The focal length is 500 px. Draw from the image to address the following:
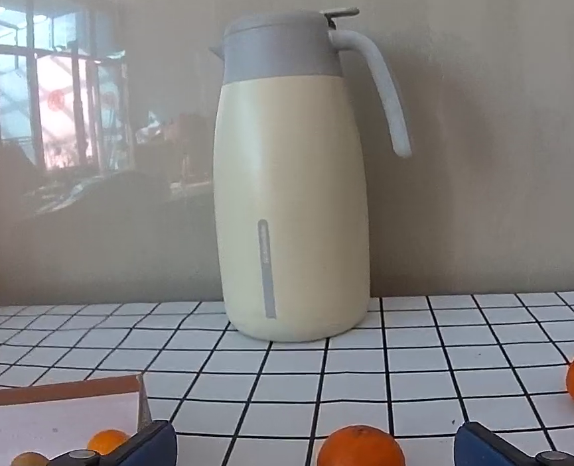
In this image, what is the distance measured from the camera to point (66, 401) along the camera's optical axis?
262mm

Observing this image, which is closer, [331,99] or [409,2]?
[331,99]

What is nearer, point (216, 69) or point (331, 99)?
point (331, 99)

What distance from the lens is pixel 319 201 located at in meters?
0.39

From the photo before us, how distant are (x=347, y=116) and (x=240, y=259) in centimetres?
14.6

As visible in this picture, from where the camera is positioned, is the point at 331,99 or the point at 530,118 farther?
the point at 530,118

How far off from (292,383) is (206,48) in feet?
1.19

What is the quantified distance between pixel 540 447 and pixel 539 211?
0.32 metres

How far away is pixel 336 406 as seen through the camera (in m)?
0.31

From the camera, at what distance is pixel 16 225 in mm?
589

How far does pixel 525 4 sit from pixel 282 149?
0.32 metres

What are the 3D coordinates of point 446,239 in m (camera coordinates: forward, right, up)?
(0.509, 0.168, -0.004)

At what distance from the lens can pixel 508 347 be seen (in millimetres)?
360

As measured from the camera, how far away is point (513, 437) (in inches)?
9.82

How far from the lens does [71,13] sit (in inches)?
20.62

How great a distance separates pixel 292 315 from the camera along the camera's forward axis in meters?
0.40

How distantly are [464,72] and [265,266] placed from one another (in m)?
0.29

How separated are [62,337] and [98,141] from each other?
23.1 cm

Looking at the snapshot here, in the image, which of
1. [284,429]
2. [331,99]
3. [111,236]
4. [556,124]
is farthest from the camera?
[111,236]

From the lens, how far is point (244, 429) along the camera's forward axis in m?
0.29

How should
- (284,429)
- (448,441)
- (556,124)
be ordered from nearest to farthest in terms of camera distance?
(448,441), (284,429), (556,124)

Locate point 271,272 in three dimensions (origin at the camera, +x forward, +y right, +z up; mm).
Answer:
(390, -12, -31)

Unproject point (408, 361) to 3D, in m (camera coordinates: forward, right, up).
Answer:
(0.358, 0.091, -0.096)
